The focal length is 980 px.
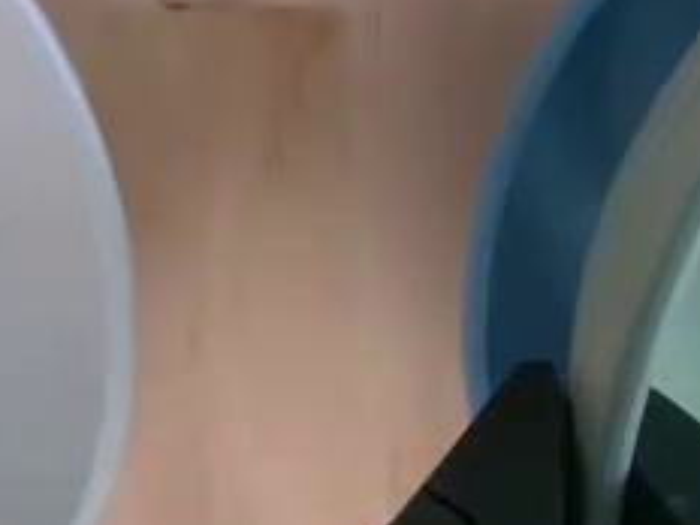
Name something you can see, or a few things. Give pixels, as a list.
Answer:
- blue bowl (577, 92)

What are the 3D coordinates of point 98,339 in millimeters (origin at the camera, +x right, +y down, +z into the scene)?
(-32, 10, 134)

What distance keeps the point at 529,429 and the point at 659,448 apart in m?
0.011

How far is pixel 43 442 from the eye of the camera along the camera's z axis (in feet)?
0.490

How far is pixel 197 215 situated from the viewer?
196 millimetres

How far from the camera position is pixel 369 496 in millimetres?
218

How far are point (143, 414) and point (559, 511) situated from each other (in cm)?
14.9

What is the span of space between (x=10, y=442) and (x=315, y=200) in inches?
2.79

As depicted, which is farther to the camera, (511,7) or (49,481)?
(511,7)

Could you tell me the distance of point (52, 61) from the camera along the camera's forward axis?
115 millimetres

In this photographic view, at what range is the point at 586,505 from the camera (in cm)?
8.3

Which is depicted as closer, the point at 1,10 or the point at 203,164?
the point at 1,10

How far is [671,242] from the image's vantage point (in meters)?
0.076

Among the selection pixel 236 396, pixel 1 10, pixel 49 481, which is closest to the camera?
pixel 1 10

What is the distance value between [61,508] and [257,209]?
0.073m

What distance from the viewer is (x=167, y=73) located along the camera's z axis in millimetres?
188

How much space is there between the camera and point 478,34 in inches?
7.44

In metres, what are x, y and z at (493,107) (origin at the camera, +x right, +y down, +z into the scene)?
(0.029, -0.031, 0.193)
